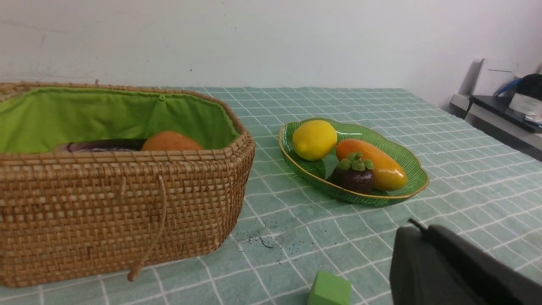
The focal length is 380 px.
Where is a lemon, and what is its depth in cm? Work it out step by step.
Pixel: (315, 134)
Edge pixels: (296, 153), (332, 126)
Apparent span = sqrt((332 - 296)**2 + (153 - 126)**2) = 45 px
Actual span ~ 7.3 cm
Distance from the camera = focal length * actual span / apparent span = 380 * 7.3 / 45 = 61.6 cm
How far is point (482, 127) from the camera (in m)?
1.144
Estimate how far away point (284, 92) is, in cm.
86.4
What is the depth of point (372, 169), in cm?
53.8
